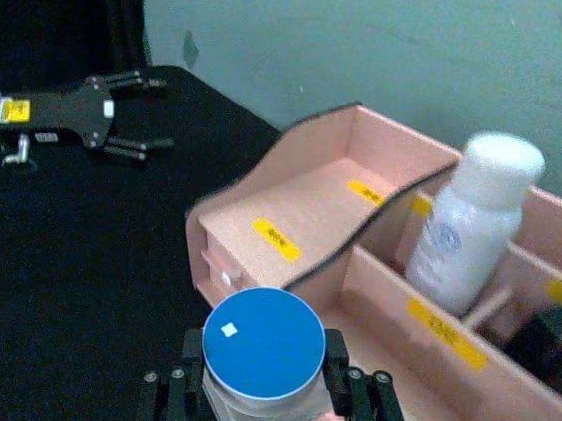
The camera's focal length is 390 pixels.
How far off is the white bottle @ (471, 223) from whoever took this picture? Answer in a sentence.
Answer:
From the lens, the white bottle @ (471, 223) is about 7.9 inches away.
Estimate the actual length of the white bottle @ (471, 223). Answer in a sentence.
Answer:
At full length, the white bottle @ (471, 223) measures close to 4.0 inches.
